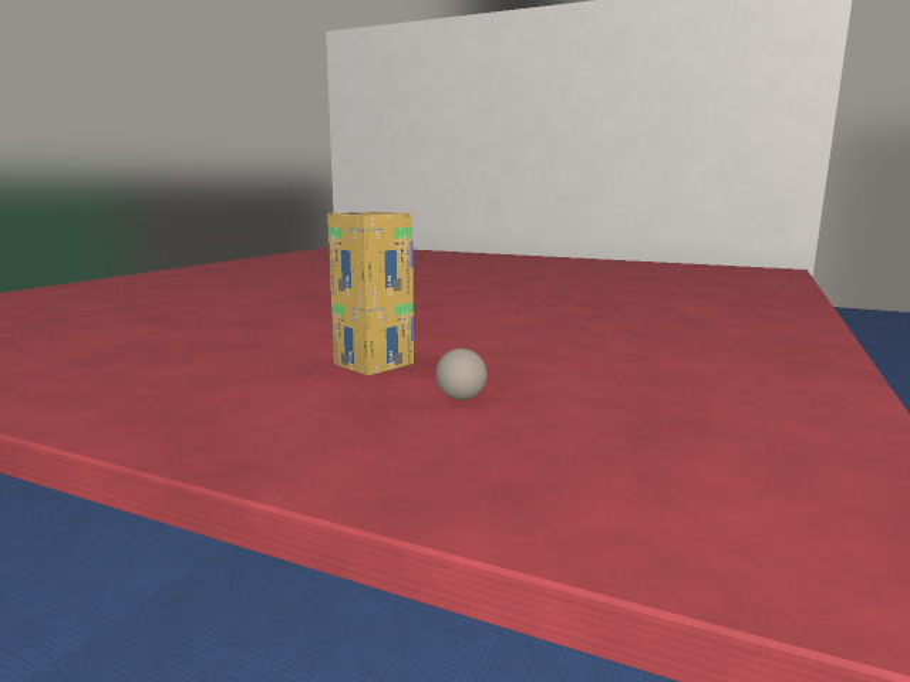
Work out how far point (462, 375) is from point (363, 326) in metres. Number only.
0.118
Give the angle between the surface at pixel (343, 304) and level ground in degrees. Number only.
90
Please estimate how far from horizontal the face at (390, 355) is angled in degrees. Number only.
90
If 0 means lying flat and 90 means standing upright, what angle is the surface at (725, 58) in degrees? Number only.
90
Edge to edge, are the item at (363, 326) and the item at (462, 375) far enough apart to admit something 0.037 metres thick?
yep
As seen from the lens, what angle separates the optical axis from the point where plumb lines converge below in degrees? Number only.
76
